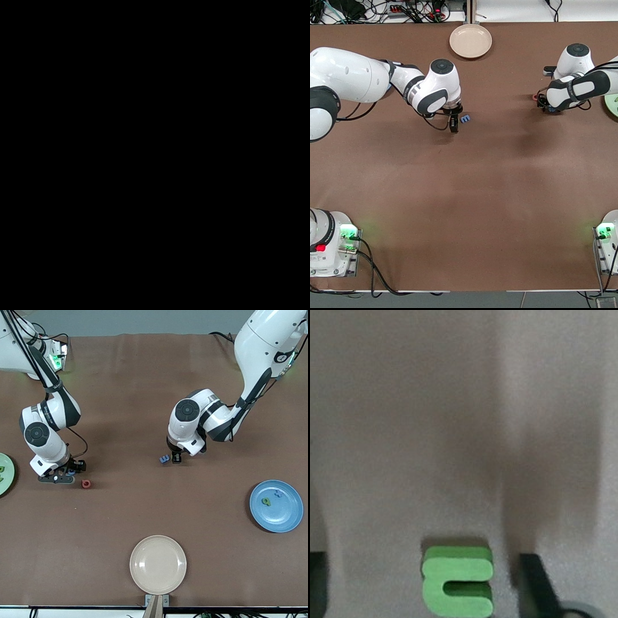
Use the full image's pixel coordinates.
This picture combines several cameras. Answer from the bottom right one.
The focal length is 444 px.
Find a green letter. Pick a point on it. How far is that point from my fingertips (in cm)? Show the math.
Where the fingertips would meet: pixel (421, 588), depth ≈ 16.4 cm
Green letter: pixel (457, 579), depth ≈ 15.1 cm
Ahead = object depth − fingertip depth = 15.1 − 16.4 = -1.3 cm
Right of the fingertips ≈ 1.3 cm
Down from the fingertips ≈ -0.8 cm
Distance = √(ahead² + right² + down²) = √((-1.3)² + 1.3² + (-0.8)²) = 2.0 cm
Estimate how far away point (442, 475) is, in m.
0.148
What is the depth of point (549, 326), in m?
0.136
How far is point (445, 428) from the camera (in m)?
0.144
